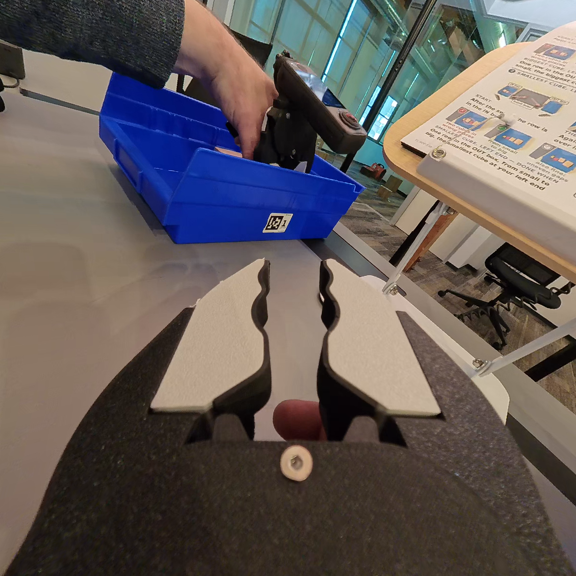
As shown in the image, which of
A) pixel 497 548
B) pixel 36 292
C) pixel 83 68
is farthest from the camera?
pixel 83 68

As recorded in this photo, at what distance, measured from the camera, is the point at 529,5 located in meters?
2.538

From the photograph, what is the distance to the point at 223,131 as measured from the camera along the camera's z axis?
0.412m

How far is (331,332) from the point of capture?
0.083m

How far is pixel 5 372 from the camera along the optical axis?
138 millimetres

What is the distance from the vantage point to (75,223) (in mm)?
238

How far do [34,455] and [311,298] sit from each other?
238mm

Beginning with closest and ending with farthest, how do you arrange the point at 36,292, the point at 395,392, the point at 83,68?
1. the point at 395,392
2. the point at 36,292
3. the point at 83,68

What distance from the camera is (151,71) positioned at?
9.79 inches

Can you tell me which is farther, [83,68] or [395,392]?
[83,68]

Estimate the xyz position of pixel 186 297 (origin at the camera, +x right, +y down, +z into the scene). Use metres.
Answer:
(-0.086, 0.008, 0.225)

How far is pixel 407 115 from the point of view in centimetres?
27.6

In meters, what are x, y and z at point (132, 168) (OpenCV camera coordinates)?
(-0.159, -0.123, 0.270)

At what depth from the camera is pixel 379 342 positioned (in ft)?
0.261

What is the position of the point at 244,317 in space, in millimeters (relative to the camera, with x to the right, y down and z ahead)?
(-14, 10, 89)

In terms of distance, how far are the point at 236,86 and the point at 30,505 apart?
35.0 cm

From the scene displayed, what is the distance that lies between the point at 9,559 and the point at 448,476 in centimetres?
15.2

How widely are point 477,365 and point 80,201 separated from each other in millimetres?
459

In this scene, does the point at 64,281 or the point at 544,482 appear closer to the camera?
the point at 64,281

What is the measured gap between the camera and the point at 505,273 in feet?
6.627

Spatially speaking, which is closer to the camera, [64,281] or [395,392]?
[395,392]

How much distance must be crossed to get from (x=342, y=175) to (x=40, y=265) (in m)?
0.388

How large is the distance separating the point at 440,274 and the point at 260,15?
506.1 cm
